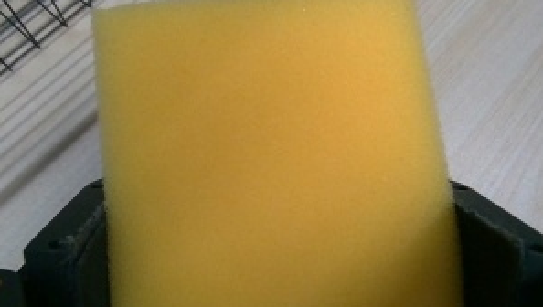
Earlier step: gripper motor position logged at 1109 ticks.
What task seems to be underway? The gripper seems to be grasping or handling a yellow foam block.
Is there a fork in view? No, there's no fork.
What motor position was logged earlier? The gripper motor position was logged at 1109 ticks.
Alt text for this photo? A yellow foam block fills the middle of the view between two dark gripper fingers, above a pale wood-grain surface.
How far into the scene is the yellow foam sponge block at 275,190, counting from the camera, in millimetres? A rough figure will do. 76
